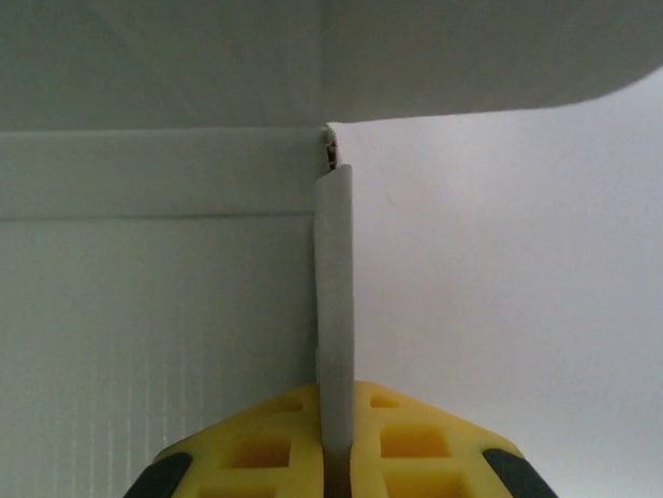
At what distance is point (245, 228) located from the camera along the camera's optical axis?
109mm

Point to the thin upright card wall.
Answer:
[335,280]

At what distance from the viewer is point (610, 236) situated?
13.2 centimetres

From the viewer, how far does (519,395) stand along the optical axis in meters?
0.124

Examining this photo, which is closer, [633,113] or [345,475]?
[345,475]

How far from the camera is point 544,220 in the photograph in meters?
0.129

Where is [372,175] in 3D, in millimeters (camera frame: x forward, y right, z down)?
(123, 12, -22)

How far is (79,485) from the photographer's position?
0.337ft

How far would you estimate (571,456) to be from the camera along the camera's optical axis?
0.125 meters

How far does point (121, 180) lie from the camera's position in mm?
106

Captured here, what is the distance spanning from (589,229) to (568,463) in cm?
7.1

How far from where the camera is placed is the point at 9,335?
0.338ft

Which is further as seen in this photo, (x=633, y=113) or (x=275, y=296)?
(x=633, y=113)

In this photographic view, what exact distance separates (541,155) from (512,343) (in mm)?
59

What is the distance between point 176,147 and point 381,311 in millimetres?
71

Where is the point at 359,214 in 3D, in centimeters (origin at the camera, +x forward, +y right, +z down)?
(12.2, 0.8, -1.0)

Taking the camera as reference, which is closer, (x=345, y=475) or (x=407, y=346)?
(x=345, y=475)

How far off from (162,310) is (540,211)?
0.113m
